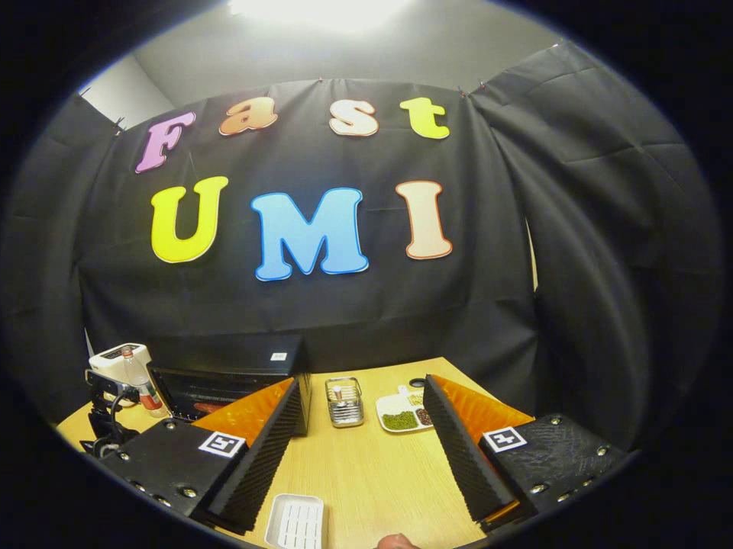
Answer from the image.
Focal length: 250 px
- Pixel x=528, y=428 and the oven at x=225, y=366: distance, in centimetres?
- Somewhere around 44.3 cm.
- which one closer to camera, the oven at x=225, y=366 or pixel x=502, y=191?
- The closer one is the oven at x=225, y=366.
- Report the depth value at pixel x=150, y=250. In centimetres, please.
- 60.6 cm or so.
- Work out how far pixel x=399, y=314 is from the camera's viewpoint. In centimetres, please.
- 72.7 cm.
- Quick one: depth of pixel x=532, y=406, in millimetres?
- Depth: 683 mm.
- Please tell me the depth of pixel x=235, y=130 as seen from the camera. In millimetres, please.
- Maybe 658 mm.
